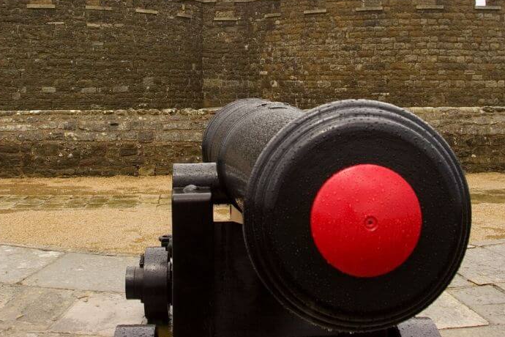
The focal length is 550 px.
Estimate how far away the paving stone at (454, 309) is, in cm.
301.2
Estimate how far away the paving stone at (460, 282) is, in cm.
348.2
